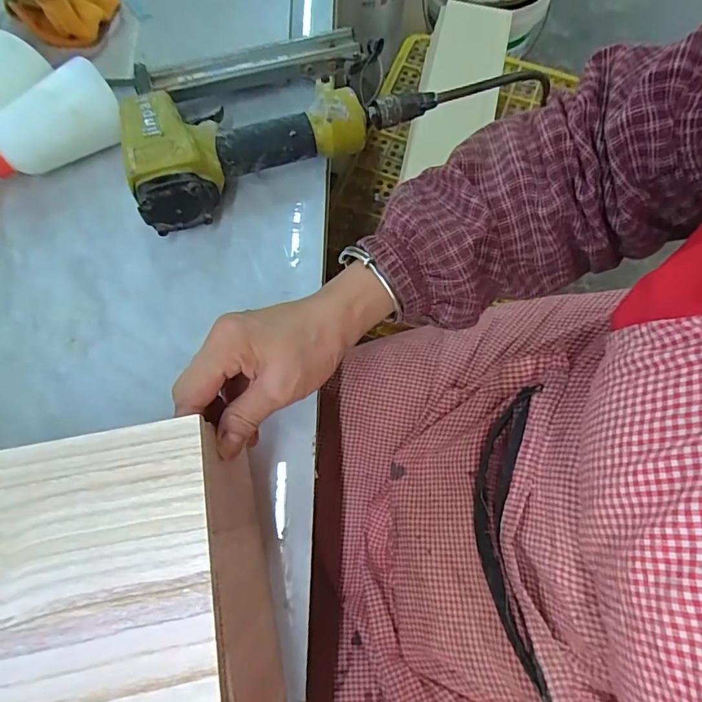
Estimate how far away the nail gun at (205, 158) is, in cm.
40.3
